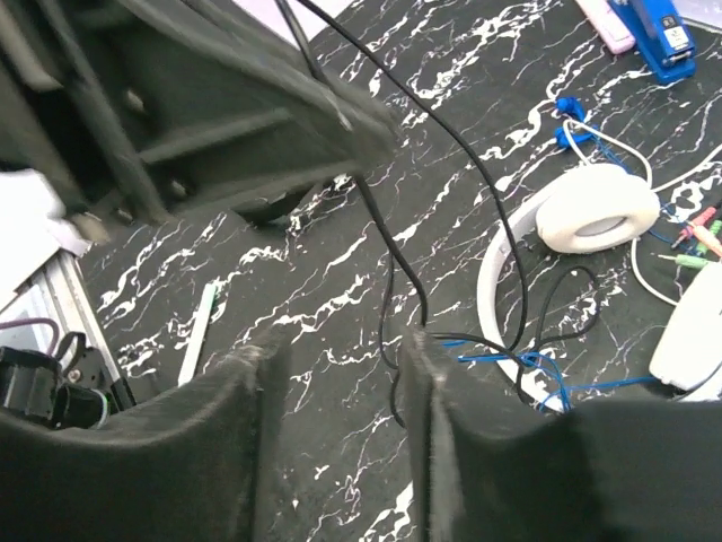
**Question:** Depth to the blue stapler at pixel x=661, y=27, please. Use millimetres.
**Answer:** 458 millimetres.

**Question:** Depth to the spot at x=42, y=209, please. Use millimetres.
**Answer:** 689 millimetres.

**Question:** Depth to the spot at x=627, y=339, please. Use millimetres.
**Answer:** 383 millimetres.

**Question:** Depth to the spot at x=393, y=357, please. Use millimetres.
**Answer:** 454 millimetres.

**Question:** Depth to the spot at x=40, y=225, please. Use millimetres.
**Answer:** 700 millimetres.

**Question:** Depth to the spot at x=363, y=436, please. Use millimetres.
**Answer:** 431 millimetres.

